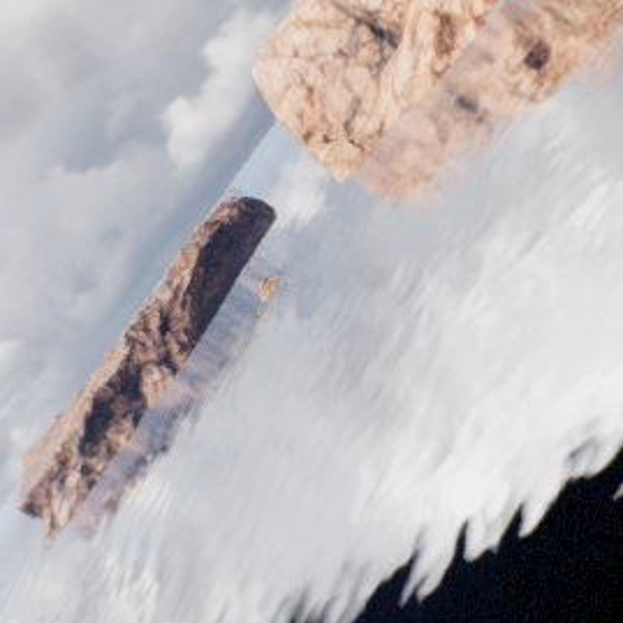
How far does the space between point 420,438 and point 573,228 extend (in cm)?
2024

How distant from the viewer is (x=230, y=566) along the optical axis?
77.1m

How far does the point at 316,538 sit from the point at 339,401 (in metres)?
17.3

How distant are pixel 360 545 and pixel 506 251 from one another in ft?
90.1

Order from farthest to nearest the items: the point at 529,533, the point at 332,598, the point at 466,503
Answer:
the point at 332,598
the point at 466,503
the point at 529,533

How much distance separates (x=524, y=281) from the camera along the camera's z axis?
189 ft

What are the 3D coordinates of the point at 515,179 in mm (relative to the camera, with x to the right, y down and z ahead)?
(20473, -13176, 71269)

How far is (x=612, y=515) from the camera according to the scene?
3578 centimetres

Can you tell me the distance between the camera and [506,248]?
63882 millimetres

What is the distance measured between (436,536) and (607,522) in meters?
14.5

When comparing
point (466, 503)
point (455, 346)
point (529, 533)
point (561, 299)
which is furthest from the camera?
point (455, 346)

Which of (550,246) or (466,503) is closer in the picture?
(466,503)

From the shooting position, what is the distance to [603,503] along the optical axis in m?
36.8

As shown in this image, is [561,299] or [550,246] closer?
[561,299]

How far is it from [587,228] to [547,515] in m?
23.6

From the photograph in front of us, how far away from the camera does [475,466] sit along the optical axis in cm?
4870

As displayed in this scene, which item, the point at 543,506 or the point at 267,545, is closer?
the point at 543,506

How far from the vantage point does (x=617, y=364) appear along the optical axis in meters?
41.9

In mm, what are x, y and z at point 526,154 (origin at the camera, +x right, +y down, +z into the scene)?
(22051, -16017, 72484)

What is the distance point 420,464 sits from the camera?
182ft

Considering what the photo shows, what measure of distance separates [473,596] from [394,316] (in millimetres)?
39640

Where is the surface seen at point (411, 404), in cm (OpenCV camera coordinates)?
(872, 771, 6247)

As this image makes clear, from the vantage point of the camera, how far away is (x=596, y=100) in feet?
215
